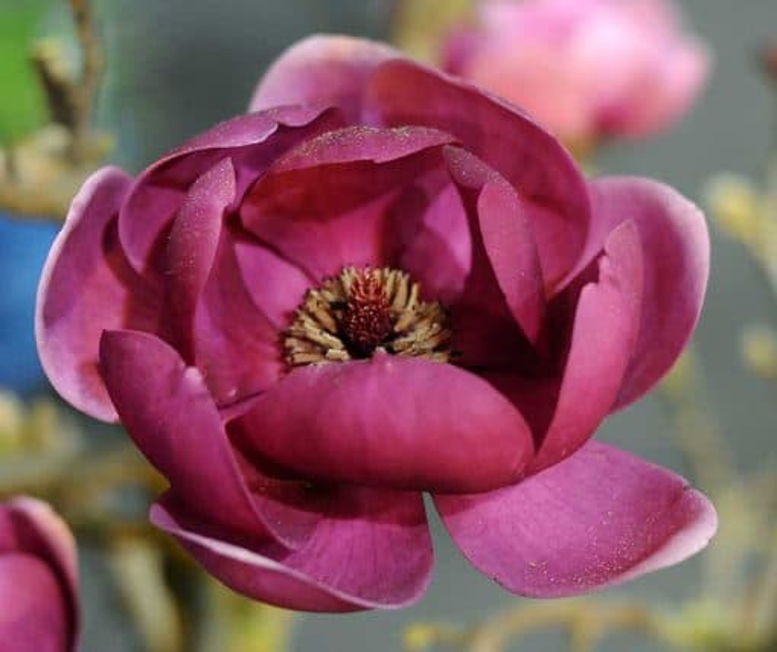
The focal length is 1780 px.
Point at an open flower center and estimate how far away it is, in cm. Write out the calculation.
Pixel: (366, 320)
Endpoints: (288, 328), (445, 316)
Apparent span = √((445 − 288)² + (328 − 316)²) = 157 px
True span ≈ 3.0 cm
Depth = focal length × true span ÷ apparent span = 1780 × 3.0 ÷ 157 = 34.0 cm
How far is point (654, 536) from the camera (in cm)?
28.9
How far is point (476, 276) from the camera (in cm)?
33.5
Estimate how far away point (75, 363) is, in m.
0.303
